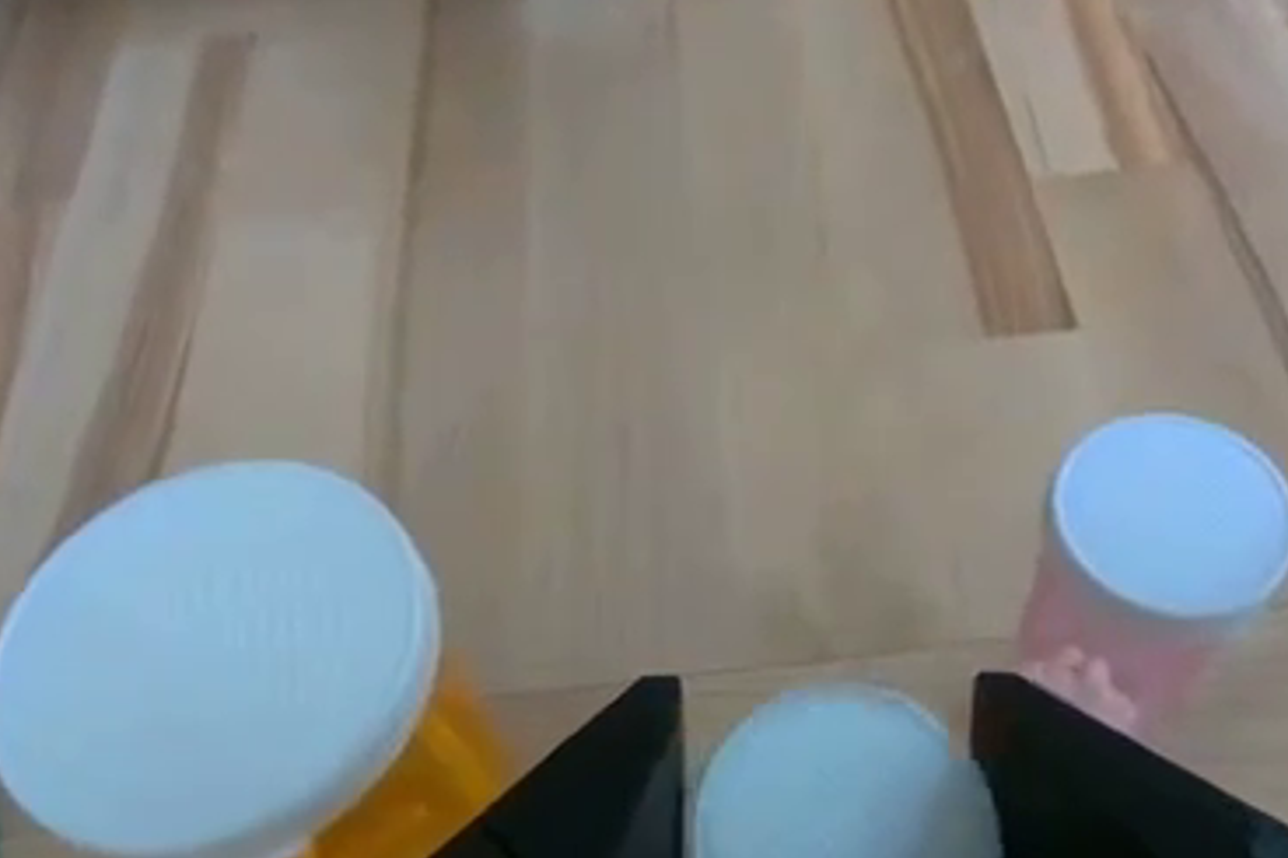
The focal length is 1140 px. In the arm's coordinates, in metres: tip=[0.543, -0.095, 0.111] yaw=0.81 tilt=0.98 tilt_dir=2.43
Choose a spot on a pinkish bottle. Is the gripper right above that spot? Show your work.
Pinkish bottle: pixel (1160, 548)
Where the gripper would land: (851, 734)
Error right in the picture ~ 0.034 m
Error up in the picture ~ 0.021 m
Picture right, in the arm's axes = (cos(yaw), sin(yaw)) = (cos(0.81), sin(0.81)) = (0.689, 0.724)
Picture up, in the arm's axes = (-sin(yaw), cos(yaw)) = (-0.724, 0.689)
Move = error right * picture right + error up * picture up = 0.034 * (0.689, 0.724) + 0.021 * (-0.724, 0.689) = (0.008, 0.039) m
New position = tip + move = (0.543, -0.095) + (0.008, 0.039) = (0.551, -0.056) m
Length of the move = sqrt(0.008**2 + 0.039**2) = 0.040 m
Lined up (within 0.02 m)? 0.040 >= 0.02, so no
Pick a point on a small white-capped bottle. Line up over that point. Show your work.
Small white-capped bottle: pixel (841, 842)
Where the gripper would land: (851, 734)
Error right in the picture ~ -0.001 m
Error up in the picture ~ -0.015 m
Picture right, in the arm's axes = (cos(yaw), sin(yaw)) = (cos(0.81), sin(0.81)) = (0.689, 0.724)
Picture up, in the arm's axes = (-sin(yaw), cos(yaw)) = (-0.724, 0.689)
Move = error right * picture right + error up * picture up = -0.001 * (0.689, 0.724) + (-0.015) * (-0.724, 0.689) = (0.010, -0.011) m
New position = tip + move = (0.543, -0.095) + (0.010, -0.011) = (0.553, -0.106) m
Length of the move = sqrt(0.010**2 + (-0.011)**2) = 0.015 m
Already lined up (within 0.02 m)? 0.015 < 0.02, so yes
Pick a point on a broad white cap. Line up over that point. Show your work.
Broad white cap: pixel (215, 670)
Where the gripper would land: (851, 734)
Error right in the picture ~ -0.063 m
Error up in the picture ~ 0.006 m
Picture right, in the arm's axes = (cos(yaw), sin(yaw)) = (cos(0.81), sin(0.81)) = (0.689, 0.724)
Picture up, in the arm's axes = (-sin(yaw), cos(yaw)) = (-0.724, 0.689)
Move = error right * picture right + error up * picture up = -0.063 * (0.689, 0.724) + 0.006 * (-0.724, 0.689) = (-0.048, -0.041) m
New position = tip + move = (0.543, -0.095) + (-0.048, -0.041) = (0.495, -0.136) m
Length of the move = sqrt((-0.048)**2 + (-0.041)**2) = 0.063 m
Already lined up (within 0.02 m)? 0.063 >= 0.02, so no
